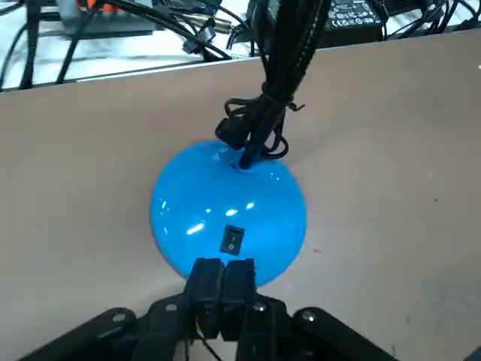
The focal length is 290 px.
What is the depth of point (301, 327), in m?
0.093
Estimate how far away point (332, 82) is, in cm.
37.2
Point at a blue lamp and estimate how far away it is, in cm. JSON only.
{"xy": [229, 203], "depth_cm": 26.1}
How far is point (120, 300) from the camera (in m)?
0.214
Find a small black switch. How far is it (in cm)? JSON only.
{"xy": [233, 233], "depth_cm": 22.0}
